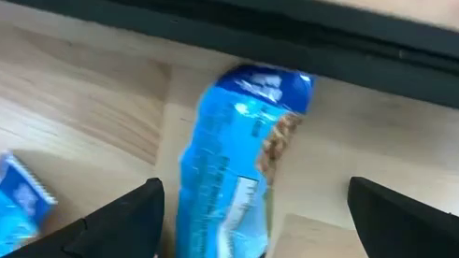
Where is the black frame rail vertically relative to where my hand is pointing, in the wrist camera image in inches?
Answer:
Roughly 1.8 inches up.
Say how the jaws should travel, in their own frame, to arrive at the Quaker Chewy bar at x=14, y=204. I need it in inches.
Answer:
The move is 3.6 inches left, 0.2 inches down and 0.0 inches forward.
You're trying to reach the black frame rail. Move left or right?
Answer:
Confirmed: right.
